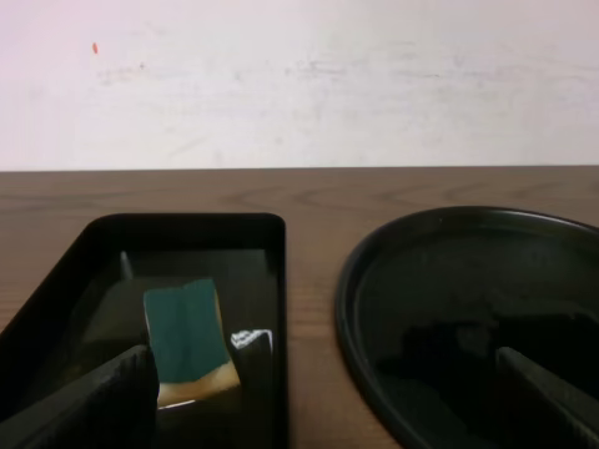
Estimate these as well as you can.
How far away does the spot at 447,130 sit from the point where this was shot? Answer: 24.2 inches.
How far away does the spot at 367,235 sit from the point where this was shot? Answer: 18.0 inches.
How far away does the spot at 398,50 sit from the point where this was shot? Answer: 21.7 inches.
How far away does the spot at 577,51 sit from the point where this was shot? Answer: 22.4 inches.
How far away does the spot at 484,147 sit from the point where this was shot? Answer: 25.0 inches.
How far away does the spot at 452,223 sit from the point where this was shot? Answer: 18.4 inches.
